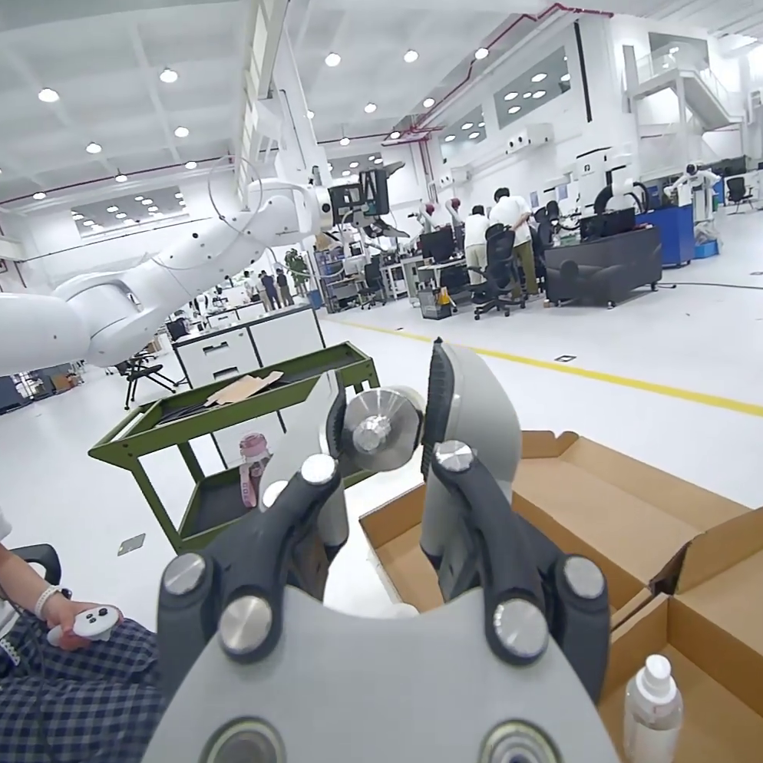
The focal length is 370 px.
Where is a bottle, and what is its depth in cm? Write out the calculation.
Position in the image: (652, 713)
Edge pixels: (623, 713), (683, 716)
Span in the image = √((683 − 623)² + (716 − 713)²) = 60 px
Real span ≈ 4.1 cm
Depth = focal length × real span / span in the image = 370 × 4.1 / 60 = 25.3 cm
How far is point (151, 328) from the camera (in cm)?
54.5
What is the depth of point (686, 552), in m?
0.341
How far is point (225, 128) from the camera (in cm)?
621.9
